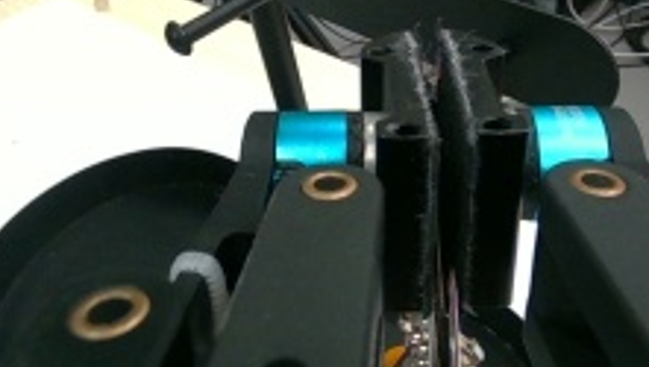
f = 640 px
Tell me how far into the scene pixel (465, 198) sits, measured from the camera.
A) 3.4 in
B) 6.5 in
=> A
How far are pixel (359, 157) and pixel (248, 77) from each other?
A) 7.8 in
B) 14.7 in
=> B
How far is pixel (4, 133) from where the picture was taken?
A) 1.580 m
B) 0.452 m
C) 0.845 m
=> B
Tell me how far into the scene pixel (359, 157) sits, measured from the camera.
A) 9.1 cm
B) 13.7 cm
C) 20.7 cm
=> A
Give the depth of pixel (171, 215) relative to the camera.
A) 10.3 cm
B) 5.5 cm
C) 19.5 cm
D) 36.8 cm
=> D
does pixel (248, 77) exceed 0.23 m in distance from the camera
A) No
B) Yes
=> B
